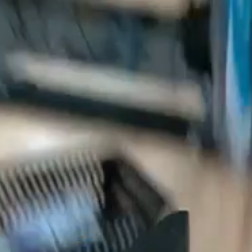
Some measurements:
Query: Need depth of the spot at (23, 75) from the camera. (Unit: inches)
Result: About 27.3 in.
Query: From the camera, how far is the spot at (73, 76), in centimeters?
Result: 71.2 cm, roughly.
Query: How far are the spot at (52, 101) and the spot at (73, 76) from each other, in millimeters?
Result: Roughly 106 mm.
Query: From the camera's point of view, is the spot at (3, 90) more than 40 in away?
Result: No.
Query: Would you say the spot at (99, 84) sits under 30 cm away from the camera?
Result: No.
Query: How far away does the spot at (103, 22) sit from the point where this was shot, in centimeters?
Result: It's roughly 300.9 cm from the lens.
